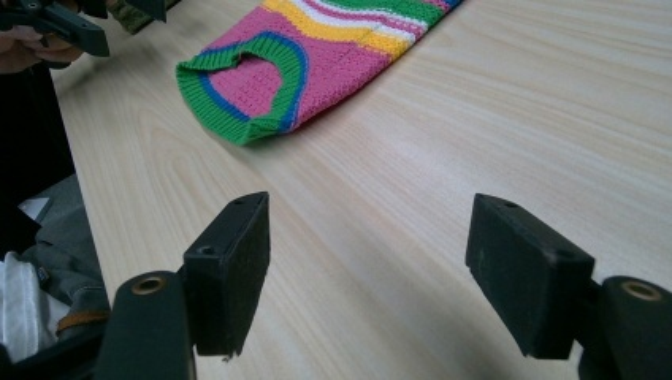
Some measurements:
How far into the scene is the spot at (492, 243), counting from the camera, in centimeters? 8.7
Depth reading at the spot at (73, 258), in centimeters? 36.1
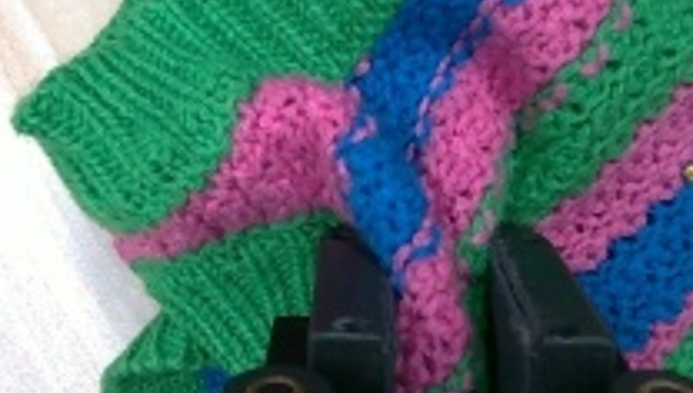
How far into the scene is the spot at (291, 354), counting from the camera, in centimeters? 8.6
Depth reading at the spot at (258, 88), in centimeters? 10.3
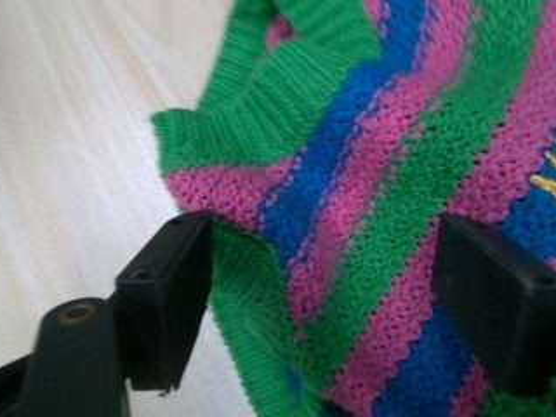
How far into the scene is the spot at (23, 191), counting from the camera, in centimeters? 16.1
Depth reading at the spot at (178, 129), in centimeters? 11.0
